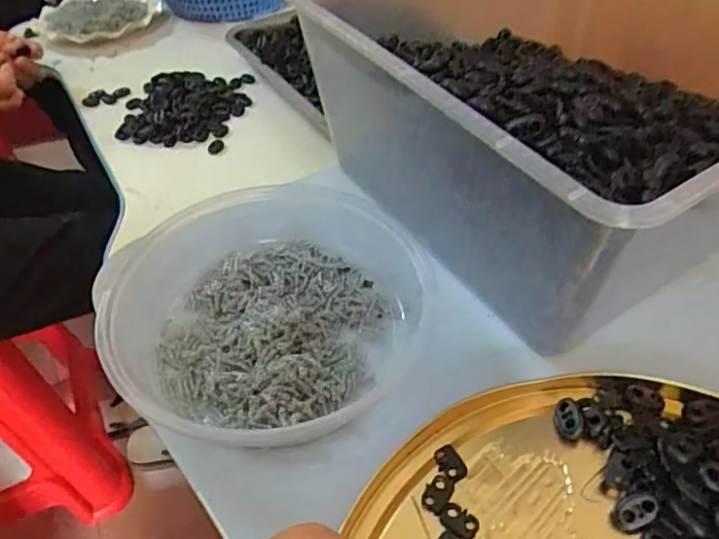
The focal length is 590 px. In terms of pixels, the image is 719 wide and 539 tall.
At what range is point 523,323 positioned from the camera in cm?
35.2

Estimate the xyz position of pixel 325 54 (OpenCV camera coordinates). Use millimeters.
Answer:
(-22, -139, 379)

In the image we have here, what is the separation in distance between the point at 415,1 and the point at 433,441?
0.415 m

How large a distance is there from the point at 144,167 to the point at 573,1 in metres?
0.465

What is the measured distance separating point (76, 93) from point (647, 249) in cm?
72.0

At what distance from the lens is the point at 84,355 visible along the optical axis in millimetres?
1127

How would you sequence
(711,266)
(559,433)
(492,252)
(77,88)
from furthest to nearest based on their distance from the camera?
(77,88), (711,266), (492,252), (559,433)

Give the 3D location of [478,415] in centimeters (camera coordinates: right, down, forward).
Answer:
(6.7, 8.3, 32.9)

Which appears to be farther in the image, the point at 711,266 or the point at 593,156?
the point at 711,266

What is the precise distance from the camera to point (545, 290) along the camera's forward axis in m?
0.319

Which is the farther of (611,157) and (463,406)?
(463,406)

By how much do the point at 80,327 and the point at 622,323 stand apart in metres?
1.032

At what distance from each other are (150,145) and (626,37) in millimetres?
509

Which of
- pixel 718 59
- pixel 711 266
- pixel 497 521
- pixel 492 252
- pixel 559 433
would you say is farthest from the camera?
pixel 718 59

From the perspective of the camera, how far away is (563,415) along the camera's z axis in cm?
32.1

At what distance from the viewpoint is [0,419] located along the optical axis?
831 millimetres

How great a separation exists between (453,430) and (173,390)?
0.164 metres

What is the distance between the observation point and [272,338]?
0.340 metres

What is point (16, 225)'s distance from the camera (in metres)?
0.757

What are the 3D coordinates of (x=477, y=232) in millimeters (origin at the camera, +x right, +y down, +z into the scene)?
(72, -23, 358)

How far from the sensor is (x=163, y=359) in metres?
0.358

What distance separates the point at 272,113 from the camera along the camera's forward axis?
698 mm
